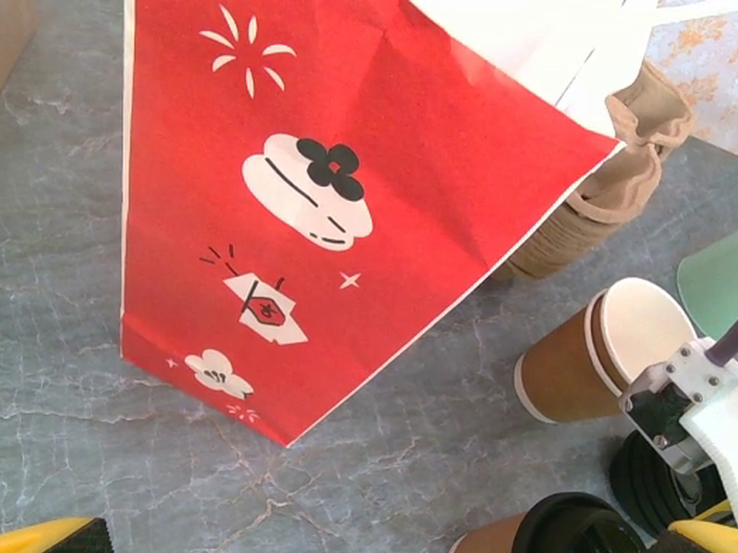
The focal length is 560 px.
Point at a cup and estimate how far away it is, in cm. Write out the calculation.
Location: (573, 375)
Endpoints: (532, 414), (674, 299)
Span in the image = √((674 − 532)² + (414 − 299)²) = 183 px
Actual span ≈ 12.7 cm
Distance from the camera = focal length × actual span ÷ span in the image = 560 × 12.7 ÷ 183 = 38.9 cm
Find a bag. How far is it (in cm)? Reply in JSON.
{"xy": [337, 169], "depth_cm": 14.5}
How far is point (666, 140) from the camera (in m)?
0.411
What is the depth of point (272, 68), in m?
0.126
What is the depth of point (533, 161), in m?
0.120
